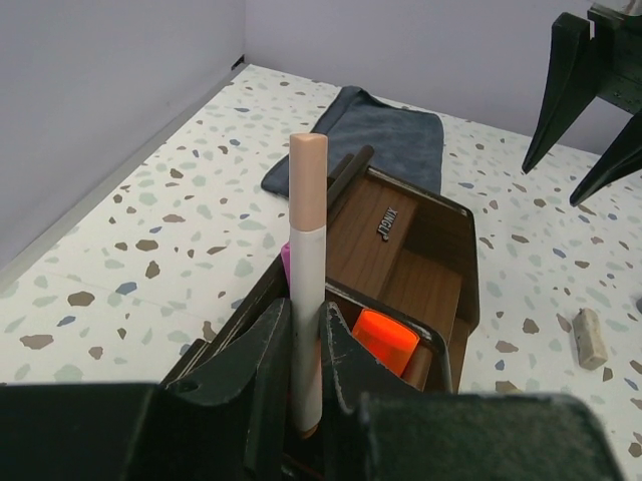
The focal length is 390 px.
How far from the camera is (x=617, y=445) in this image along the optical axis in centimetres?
28.9

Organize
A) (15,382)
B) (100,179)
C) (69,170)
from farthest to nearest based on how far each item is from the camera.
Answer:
(100,179) → (69,170) → (15,382)

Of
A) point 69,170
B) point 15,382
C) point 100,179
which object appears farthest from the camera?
point 100,179

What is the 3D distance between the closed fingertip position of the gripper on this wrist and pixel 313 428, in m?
0.047

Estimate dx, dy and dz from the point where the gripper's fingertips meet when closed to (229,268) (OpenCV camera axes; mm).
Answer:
(-79, -3, 200)

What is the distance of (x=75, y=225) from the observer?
353 millimetres

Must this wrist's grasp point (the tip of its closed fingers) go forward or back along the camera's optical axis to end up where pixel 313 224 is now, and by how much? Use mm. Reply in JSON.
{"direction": "back", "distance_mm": 22}

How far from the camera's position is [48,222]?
35.8cm

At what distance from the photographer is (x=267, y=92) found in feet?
2.006

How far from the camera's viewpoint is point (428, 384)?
175 mm

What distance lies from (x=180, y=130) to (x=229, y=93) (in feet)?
0.432

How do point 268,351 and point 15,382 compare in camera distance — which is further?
point 15,382

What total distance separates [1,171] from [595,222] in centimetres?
63.5

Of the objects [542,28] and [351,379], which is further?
[542,28]

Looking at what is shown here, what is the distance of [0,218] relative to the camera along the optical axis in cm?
31.0

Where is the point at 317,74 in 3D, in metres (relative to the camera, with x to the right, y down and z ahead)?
(-0.019, -0.316, 0.727)

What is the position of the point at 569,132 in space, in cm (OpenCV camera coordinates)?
(43.1, -19.7, 68.9)

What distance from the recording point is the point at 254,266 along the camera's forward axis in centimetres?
35.5

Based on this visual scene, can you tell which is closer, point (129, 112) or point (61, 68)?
point (61, 68)

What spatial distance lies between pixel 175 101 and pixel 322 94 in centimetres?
23.3

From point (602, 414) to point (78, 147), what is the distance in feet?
1.700

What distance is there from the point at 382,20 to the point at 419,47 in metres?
0.077

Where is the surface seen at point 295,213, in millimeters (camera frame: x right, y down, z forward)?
(-10, -10, 127)

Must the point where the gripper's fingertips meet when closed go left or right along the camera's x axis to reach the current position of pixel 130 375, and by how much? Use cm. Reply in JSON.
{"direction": "left", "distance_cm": 12.7}

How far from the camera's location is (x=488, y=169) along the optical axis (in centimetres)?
55.4

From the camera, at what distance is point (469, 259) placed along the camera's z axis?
256mm

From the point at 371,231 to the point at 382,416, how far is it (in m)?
0.184
